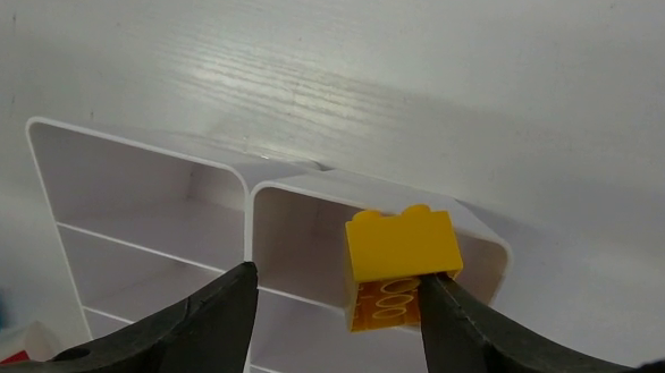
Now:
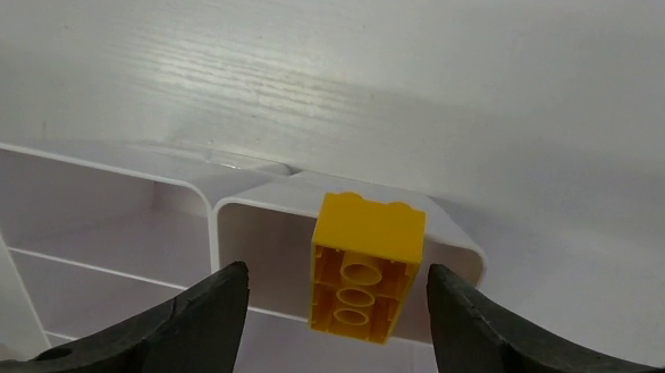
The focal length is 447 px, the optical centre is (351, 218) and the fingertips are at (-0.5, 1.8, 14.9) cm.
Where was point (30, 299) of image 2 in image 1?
[71, 274]
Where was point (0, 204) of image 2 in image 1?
[52, 180]
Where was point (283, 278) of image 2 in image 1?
[313, 266]
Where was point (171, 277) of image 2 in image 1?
[208, 259]
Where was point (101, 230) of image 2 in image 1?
[143, 213]
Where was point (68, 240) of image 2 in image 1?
[112, 219]
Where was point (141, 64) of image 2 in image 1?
[185, 60]
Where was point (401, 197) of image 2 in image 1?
[427, 199]
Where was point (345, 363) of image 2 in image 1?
[366, 355]
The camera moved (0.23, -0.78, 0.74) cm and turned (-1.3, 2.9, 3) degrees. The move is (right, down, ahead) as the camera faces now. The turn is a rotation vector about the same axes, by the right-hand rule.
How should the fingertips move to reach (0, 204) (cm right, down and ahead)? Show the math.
Match in image 1: (52, 180)
Lens distortion: small
Without the rotation = (52, 180) rotated by (1.3, -2.9, -3) degrees = (16, 185)
Disparity in y = 185 − 204 = -19 px
Pixels from centre = 185 − 218 = -33 px
Depth = (focal length × move down − pixels from centre × move ahead) / disparity = (447 × (-0.78) − (-33) × 0.74) / (-19) = (-348.66 − (-24.42)) / (-19) = -324.24 / (-19) = 17.1 cm
Right of the camera ≈ -13.6 cm
Down from the camera ≈ -0.6 cm
Offset = (right, down, depth) − fingertips = (-13.6, -0.6, 17.1) − (-0.5, 1.8, 14.9) = (-13.1, -2.4, 2.2) cm
Would closing now pinch that exact spot? no
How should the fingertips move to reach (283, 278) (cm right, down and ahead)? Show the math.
Match in image 1: (313, 266)
Lens distortion: small
Without the rotation = (313, 266) rotated by (1.3, -2.9, -3) degrees = (293, 259)
Disparity in y = 259 − 278 = -19 px
Pixels from centre = 259 − 218 = 41 px
Depth = (focal length × move down − pixels from centre × move ahead) / disparity = (447 × (-0.78) − 41 × 0.74) / (-19) = (-348.66 − 30.34) / (-19) = -379 / (-19) = 19.9 cm
Right of the camera = (x − centre x) × depth / focal length = (283 − 351) × 19.9 / 447 = -3.0 cm
Down from the camera = (y − centre y) × depth / focal length = (278 − 218) × 19.9 / 447 = 2.7 cm
Offset = (right, down, depth) − fingertips = (-3.0, 2.7, 19.9) − (-0.5, 1.8, 14.9) = (-2.5, 0.9, 5.0) cm
Would closing now pinch that exact spot? no
